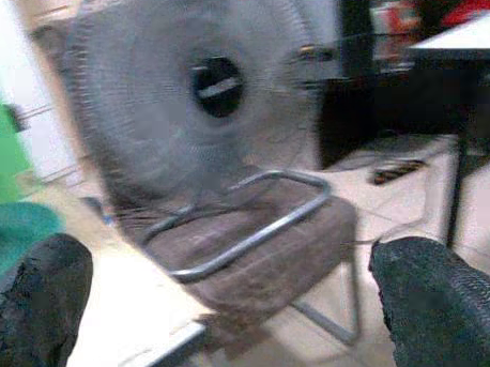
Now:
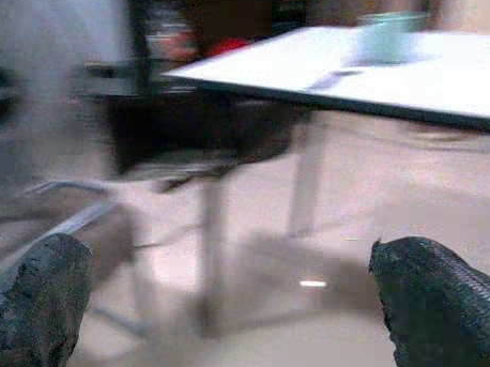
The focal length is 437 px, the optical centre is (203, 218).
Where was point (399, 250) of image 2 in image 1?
on the gripper
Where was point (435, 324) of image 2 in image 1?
on the gripper
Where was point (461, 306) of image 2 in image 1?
on the gripper
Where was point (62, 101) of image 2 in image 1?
[285, 89]
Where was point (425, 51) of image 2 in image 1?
out of view
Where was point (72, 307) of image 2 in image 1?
on the gripper
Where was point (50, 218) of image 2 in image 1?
[266, 211]
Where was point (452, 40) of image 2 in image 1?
out of view
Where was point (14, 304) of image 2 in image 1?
on the gripper
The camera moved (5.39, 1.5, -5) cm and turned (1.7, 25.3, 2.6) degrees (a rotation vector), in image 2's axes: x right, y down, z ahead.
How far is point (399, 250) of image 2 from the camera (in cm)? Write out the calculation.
Match in image 1: it moves with the camera, so can't triangulate
Depth by eye ≈ 8.9 cm
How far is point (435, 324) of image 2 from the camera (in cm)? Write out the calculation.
Match in image 1: it moves with the camera, so can't triangulate
Depth by eye ≈ 7.5 cm
